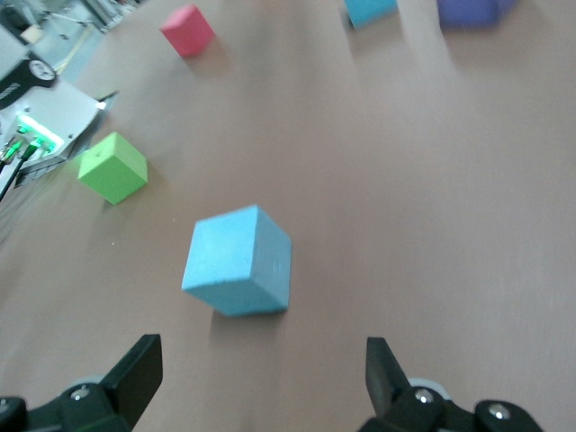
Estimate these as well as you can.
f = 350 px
Is the block at x=237, y=272 wider than a width of 0.06 metres?
[1] No
[2] Yes
Answer: 2
To place the block at x=237, y=272 at the dark pink cube at x=186, y=31, would a person move it down or up in the picture?
[1] down
[2] up
Answer: 2
In terms of distance from the camera, is the block at x=237, y=272 closer or farther than the dark pink cube at x=186, y=31?
[1] farther
[2] closer
Answer: 2
which way must the dark pink cube at x=186, y=31 travel sideways to end up centred in the photo?
[1] right
[2] left
Answer: 1
